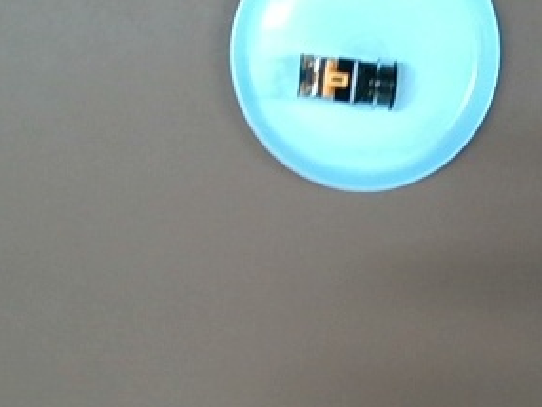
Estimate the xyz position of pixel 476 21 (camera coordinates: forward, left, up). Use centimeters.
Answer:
(50.6, -14.3, 12.6)

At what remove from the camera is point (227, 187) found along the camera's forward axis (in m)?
0.559

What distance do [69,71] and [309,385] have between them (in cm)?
29.6

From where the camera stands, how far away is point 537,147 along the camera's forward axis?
1.733 feet

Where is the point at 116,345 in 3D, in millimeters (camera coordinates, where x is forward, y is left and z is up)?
(593, 119, -112)

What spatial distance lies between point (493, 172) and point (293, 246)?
0.525ft

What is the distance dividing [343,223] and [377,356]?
0.111 metres

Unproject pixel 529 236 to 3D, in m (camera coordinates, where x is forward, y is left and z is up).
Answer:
(0.541, -0.197, -0.025)

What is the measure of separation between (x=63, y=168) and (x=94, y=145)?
0.096 ft

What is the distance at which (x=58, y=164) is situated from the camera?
57.0 cm

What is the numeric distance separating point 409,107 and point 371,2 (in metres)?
0.077

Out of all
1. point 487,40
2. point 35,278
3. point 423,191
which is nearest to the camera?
point 487,40

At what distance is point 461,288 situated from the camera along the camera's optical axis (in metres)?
0.555

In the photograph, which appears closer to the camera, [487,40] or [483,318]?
[487,40]

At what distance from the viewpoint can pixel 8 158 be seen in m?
0.573

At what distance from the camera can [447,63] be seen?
0.518 metres

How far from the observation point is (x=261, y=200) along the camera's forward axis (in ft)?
1.832

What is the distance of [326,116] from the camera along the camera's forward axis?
1.759 ft

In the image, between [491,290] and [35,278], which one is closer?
[491,290]

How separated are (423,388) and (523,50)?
0.890 feet

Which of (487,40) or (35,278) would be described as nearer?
(487,40)

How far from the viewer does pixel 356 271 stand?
56.1 centimetres

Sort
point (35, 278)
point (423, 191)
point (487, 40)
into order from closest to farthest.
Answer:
point (487, 40) → point (423, 191) → point (35, 278)
